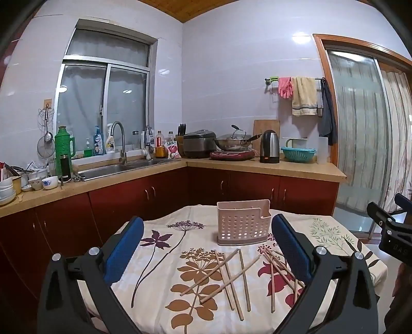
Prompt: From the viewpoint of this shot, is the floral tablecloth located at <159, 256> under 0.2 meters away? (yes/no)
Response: No

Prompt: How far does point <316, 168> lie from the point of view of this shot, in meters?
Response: 0.819 meters

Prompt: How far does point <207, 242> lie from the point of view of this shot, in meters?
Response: 0.537 meters

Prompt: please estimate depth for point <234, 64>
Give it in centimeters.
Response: 141.2 centimeters

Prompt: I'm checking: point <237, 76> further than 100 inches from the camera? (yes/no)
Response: No

